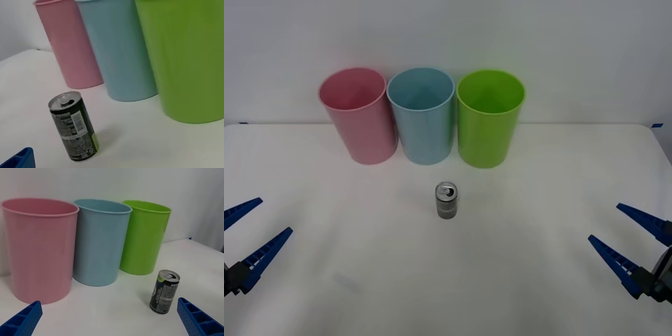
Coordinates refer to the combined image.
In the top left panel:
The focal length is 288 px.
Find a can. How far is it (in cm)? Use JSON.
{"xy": [74, 126], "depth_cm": 43.3}
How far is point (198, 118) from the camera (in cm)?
47.6
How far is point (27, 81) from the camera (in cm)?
84.2
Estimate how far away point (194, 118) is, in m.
0.478
